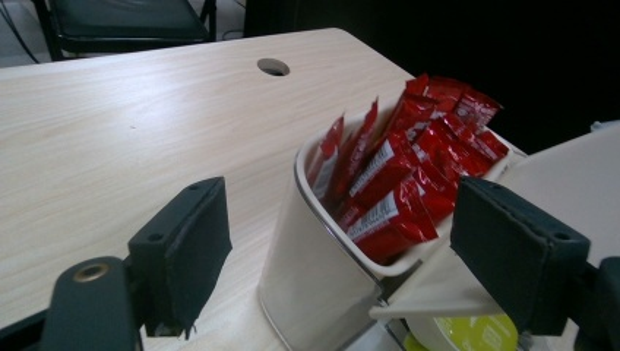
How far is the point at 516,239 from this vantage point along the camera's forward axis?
0.230ft

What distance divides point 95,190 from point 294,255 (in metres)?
0.197

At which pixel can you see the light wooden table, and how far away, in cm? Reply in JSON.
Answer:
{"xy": [132, 125], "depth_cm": 31.9}

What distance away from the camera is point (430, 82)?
202 millimetres

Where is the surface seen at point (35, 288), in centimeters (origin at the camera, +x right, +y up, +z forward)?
(-17.7, -7.3, 20.3)

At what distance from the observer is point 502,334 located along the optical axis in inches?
5.77

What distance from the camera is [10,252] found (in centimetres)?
21.3

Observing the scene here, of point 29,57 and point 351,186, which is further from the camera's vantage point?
point 29,57

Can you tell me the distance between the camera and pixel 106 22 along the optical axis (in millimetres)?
833

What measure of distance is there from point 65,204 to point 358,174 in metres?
0.231

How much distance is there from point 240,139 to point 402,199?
250 mm

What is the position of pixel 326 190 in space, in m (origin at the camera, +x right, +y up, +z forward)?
(0.009, -0.008, 0.165)

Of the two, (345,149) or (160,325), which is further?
(345,149)

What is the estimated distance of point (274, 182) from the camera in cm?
32.1

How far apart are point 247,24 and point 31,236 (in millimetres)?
1575

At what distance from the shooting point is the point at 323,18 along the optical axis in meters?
1.255

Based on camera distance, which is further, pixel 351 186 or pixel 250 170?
pixel 250 170

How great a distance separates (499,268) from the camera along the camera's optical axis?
7.6 centimetres
